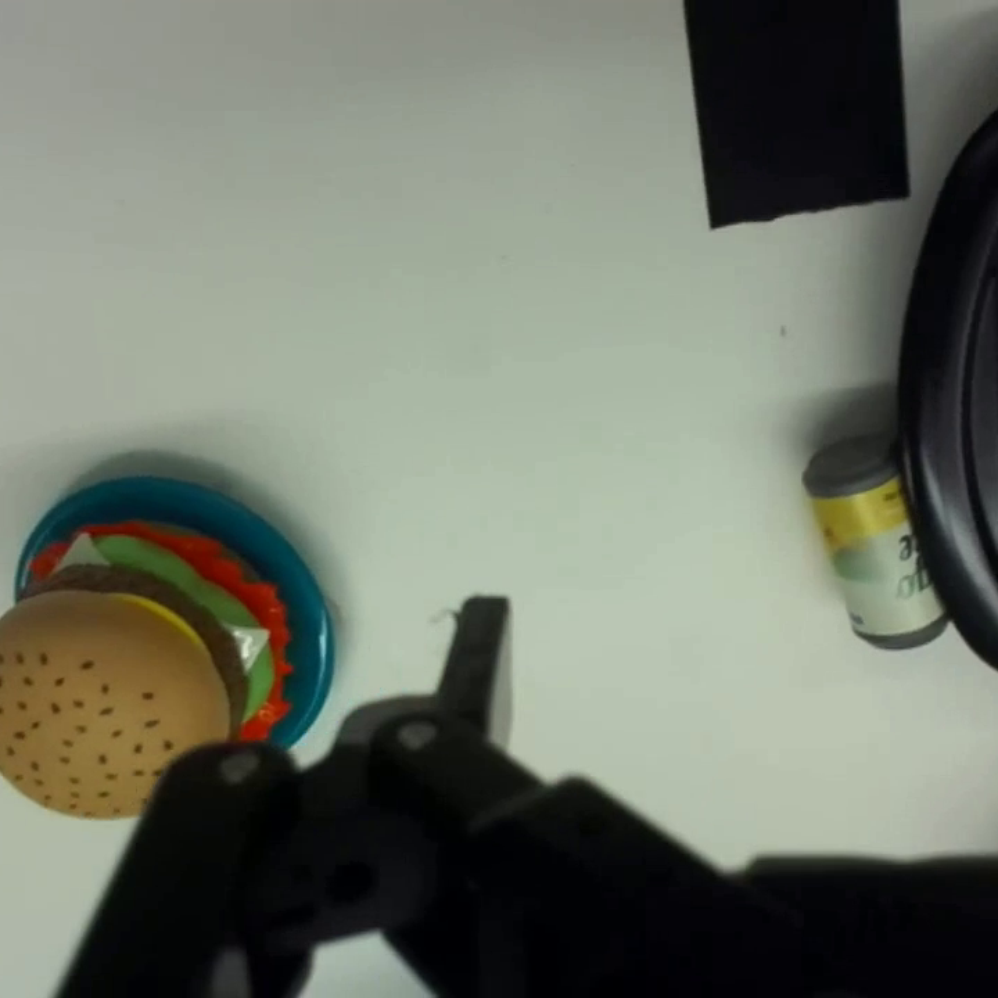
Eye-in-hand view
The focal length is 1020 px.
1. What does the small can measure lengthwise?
2.3 inches.
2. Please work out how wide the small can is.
0.9 inches.
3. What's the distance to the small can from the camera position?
10.3 inches.
